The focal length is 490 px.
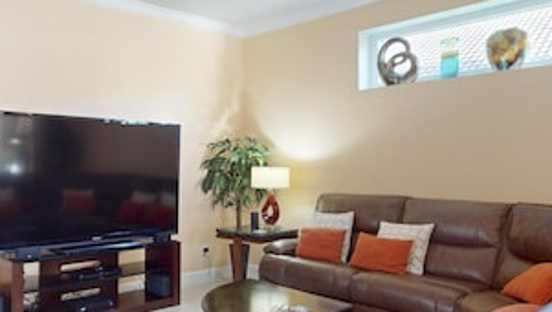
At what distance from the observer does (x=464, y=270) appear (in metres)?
3.86

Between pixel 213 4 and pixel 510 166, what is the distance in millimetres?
2946

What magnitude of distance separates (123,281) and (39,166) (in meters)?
1.66

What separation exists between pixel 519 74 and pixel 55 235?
3737 millimetres

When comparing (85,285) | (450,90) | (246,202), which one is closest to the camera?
(85,285)

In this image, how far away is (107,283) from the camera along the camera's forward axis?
3.91 meters

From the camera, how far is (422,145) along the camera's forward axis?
4.52 m

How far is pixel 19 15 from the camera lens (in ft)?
12.4

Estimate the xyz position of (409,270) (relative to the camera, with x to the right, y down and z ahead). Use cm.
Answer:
(97, 88, 397)

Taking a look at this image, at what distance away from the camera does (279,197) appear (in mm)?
5459

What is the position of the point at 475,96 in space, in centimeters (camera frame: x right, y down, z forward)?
(153, -47, 427)

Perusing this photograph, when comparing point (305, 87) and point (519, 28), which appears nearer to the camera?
point (519, 28)

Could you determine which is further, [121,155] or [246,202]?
[246,202]

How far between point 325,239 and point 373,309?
2.58 feet

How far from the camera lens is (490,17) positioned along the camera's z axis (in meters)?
4.37

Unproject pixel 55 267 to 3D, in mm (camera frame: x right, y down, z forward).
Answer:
(-1767, 889, 3632)

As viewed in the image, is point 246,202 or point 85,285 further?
point 246,202

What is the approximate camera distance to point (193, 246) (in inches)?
207

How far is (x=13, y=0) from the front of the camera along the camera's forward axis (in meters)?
3.74

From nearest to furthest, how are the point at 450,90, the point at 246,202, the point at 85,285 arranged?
the point at 85,285
the point at 450,90
the point at 246,202

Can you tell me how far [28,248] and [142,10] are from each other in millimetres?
2577

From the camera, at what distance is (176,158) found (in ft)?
14.4

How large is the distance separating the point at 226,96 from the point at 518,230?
313 centimetres
